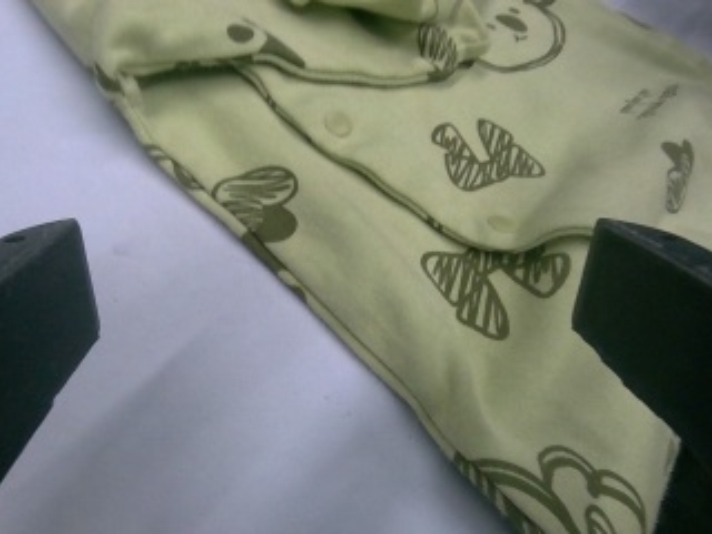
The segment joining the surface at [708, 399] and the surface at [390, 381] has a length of 7.0 centimeters.
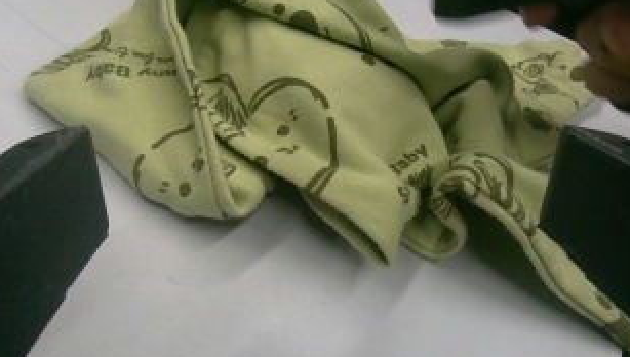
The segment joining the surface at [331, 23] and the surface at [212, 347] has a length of 13.4 centimeters.
